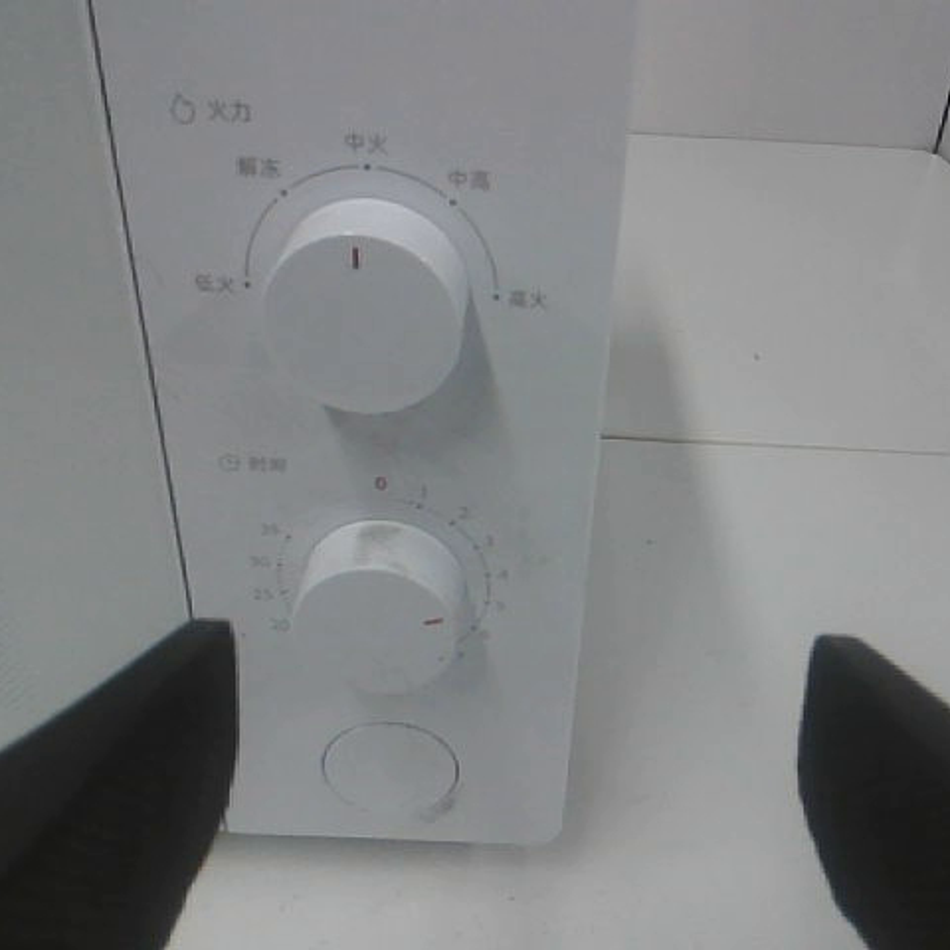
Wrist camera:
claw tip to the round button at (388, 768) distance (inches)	6
